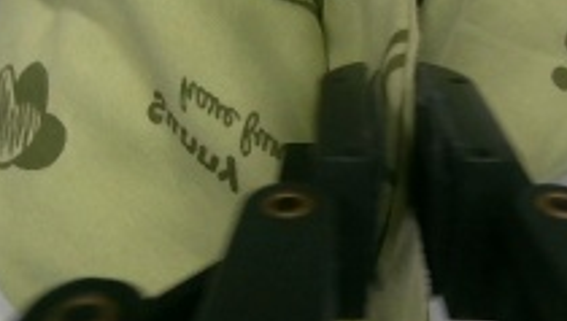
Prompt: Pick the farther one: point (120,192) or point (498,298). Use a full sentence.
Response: Comparing point (120,192) with point (498,298), the object at greater depth is point (120,192).

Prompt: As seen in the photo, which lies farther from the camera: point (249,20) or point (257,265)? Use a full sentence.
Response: Of the pair point (249,20) and point (257,265), the one farther out is point (249,20).

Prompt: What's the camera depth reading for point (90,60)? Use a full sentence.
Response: Seen from the camera, point (90,60) lies at a depth of 105 millimetres.

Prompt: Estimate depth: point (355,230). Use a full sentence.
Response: In camera coordinates, point (355,230) has a depth of 75 millimetres.

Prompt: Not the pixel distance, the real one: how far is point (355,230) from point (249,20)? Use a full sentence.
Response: Point (249,20) lies at a distance from point (355,230) of about 49 millimetres.

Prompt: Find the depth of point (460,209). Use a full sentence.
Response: The camera sees point (460,209) at a depth of 76 millimetres.

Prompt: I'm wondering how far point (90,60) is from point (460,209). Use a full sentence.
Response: The distance of point (460,209) from point (90,60) is about 68 millimetres.

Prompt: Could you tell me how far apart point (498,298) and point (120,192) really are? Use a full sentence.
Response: Point (498,298) and point (120,192) sit about 62 millimetres from each other.

